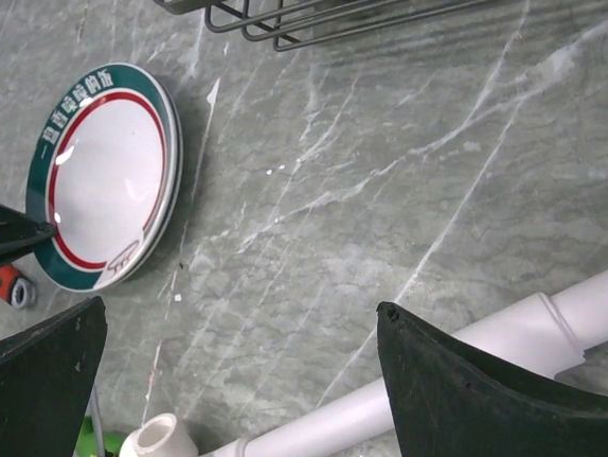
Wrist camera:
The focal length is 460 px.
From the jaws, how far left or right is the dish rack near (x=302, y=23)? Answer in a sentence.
Compared with the fingertips, the dish rack near (x=302, y=23) sits off to the side by 1.4 in to the right.
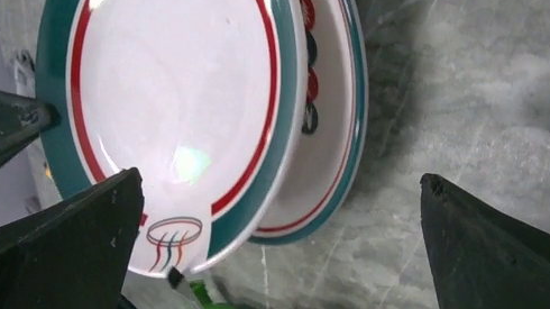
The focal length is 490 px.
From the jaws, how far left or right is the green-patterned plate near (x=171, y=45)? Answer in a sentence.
Compared with the fingertips, the green-patterned plate near (x=171, y=45) sits off to the side by 2.4 in to the left.
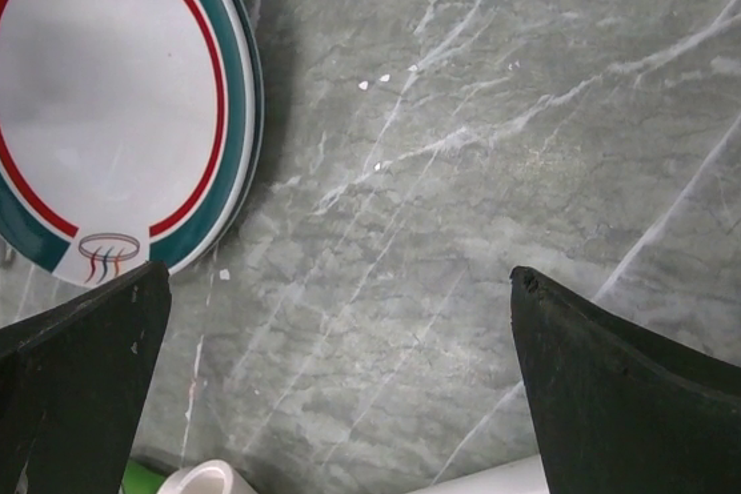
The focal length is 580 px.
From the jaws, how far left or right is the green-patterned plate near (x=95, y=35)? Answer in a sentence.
Compared with the fingertips, the green-patterned plate near (x=95, y=35) sits off to the side by 5.4 in to the left.
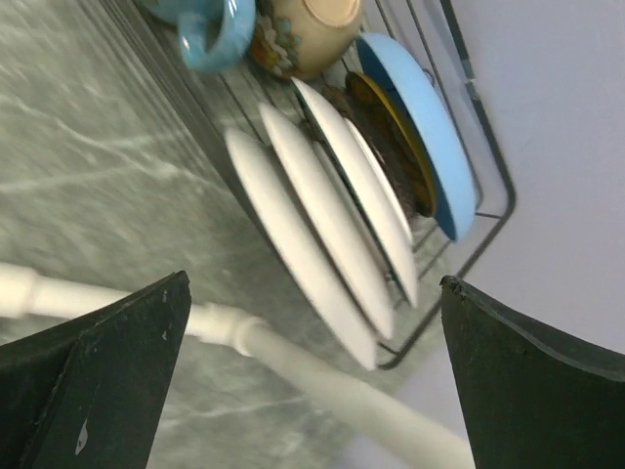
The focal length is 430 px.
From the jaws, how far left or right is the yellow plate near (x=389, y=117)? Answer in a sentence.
Compared with the fingertips, the yellow plate near (x=389, y=117) sits off to the side by 2.0 in to the right.
